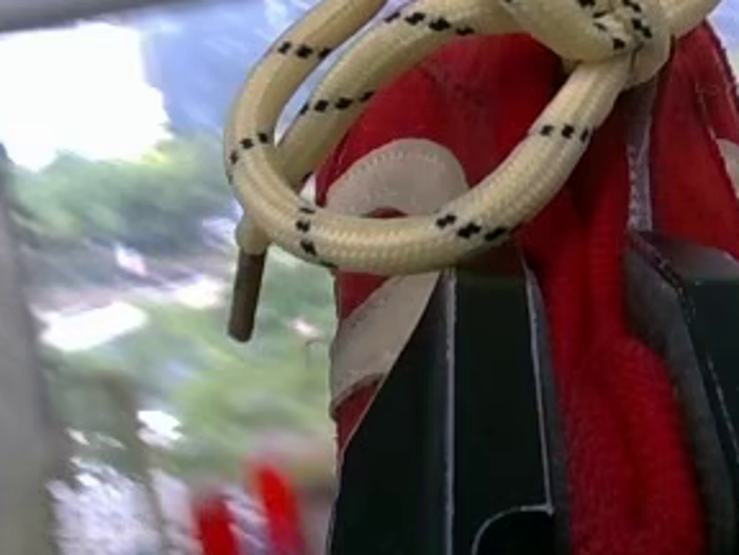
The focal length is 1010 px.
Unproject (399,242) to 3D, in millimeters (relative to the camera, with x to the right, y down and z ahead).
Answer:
(3, -3, 87)

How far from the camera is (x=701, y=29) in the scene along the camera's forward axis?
0.360 ft

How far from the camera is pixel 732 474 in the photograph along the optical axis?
62mm

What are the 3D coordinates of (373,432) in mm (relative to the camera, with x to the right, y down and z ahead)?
(0, 11, 69)

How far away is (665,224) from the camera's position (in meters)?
0.096

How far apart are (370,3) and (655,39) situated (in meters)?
0.031

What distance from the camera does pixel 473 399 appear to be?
0.220 ft

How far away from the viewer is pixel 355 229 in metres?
0.089

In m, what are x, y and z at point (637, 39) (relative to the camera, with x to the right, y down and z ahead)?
(0.025, -0.022, 0.090)

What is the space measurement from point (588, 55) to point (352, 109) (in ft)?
0.084

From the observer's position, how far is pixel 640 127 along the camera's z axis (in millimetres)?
97

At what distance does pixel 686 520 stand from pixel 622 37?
4.5cm

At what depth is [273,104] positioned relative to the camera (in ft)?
0.343

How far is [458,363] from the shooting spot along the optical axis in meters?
0.070

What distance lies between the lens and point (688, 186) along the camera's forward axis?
0.097 m

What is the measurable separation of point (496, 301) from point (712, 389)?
0.018 metres
